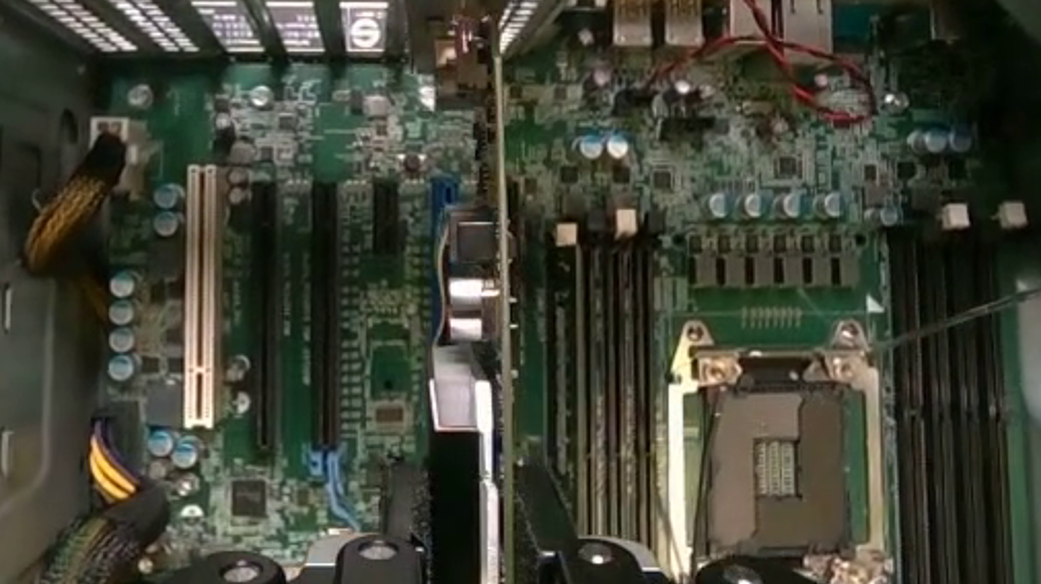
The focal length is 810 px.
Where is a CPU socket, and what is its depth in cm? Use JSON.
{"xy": [770, 453], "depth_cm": 28.0}
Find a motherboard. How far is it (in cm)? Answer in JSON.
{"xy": [344, 175], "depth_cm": 28.3}
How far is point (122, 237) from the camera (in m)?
0.276
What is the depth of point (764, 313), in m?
0.284
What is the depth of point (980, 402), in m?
0.284
